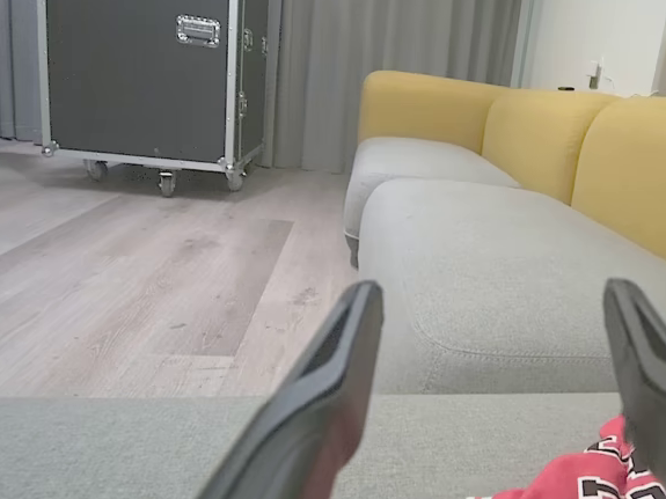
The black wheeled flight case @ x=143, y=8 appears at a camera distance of 2.44 m.
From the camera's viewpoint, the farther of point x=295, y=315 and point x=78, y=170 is point x=78, y=170.
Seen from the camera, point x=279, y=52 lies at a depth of 3.52 m.
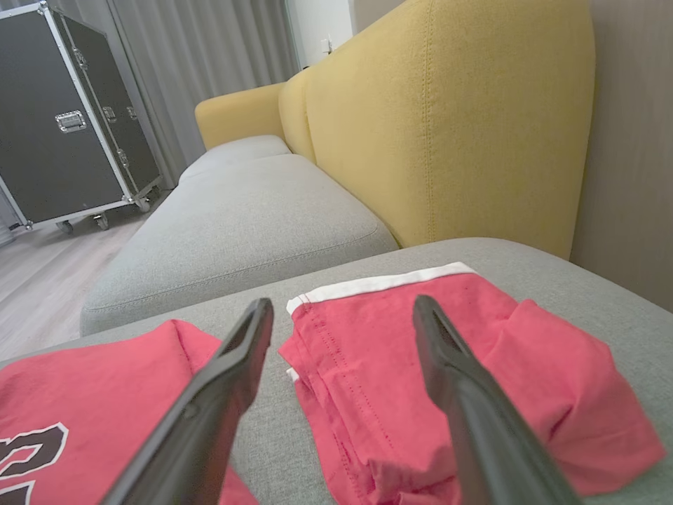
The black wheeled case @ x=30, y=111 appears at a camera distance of 2.05 m.
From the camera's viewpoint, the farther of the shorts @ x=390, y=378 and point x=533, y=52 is point x=533, y=52.
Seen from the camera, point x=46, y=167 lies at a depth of 2.17 m.
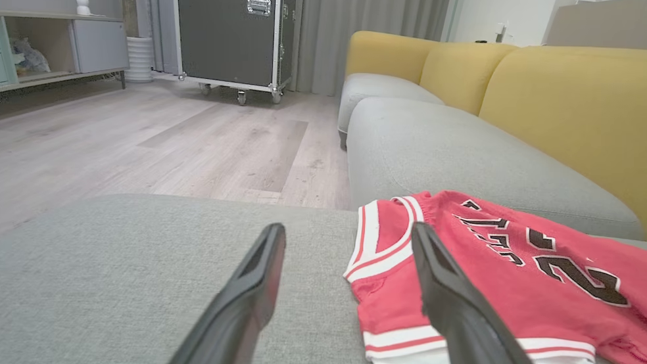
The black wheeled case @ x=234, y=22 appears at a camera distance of 2.33 m.
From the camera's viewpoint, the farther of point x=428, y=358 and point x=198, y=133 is point x=198, y=133.
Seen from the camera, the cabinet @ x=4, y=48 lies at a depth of 1.61 m.
